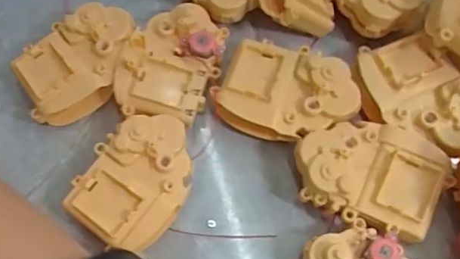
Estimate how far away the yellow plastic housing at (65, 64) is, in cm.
35.5
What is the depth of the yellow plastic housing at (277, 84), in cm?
34.3
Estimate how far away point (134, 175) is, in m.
0.305
